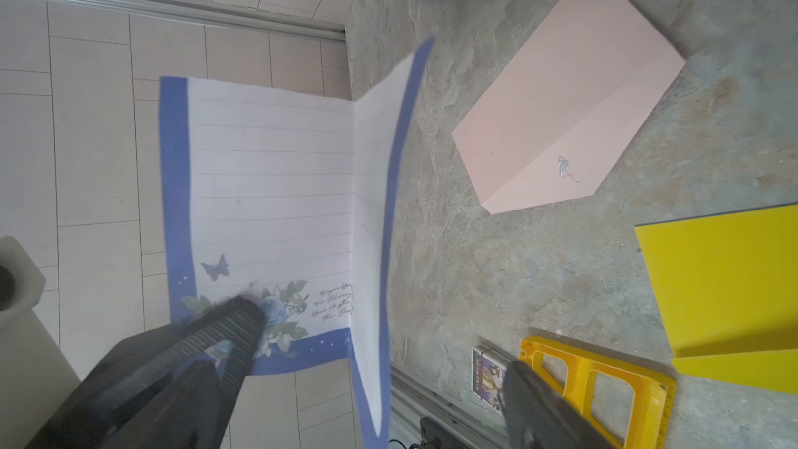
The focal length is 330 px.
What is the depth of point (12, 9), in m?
0.57
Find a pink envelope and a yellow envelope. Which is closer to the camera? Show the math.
Pink envelope: at (542, 137), depth ≈ 35.6 cm
Yellow envelope: at (745, 273), depth ≈ 22.9 cm
Compare the depths: 22.9 < 35.6
Closer: yellow envelope
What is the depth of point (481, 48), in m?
0.42
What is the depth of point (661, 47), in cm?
26.4
